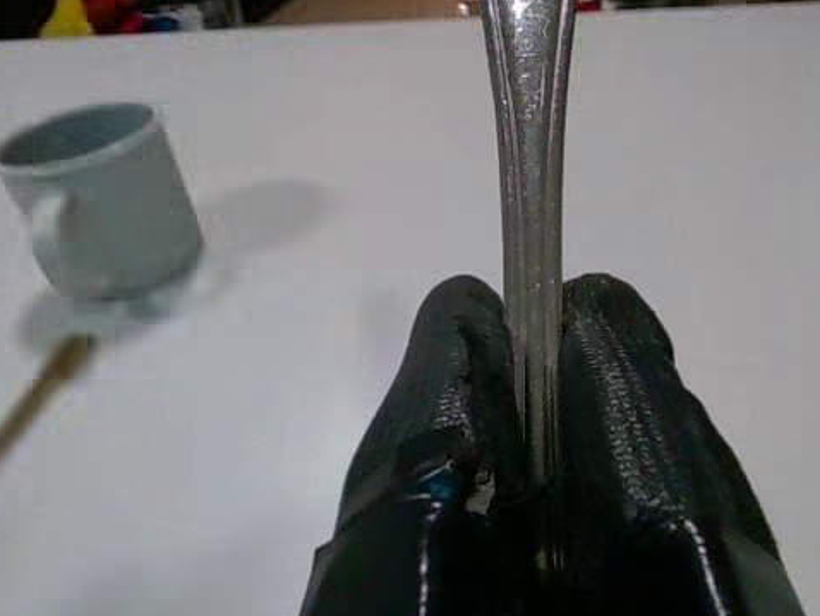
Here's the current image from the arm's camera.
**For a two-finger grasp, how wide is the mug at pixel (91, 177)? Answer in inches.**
2.9 inches

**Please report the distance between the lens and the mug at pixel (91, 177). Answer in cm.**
30.9 centimeters

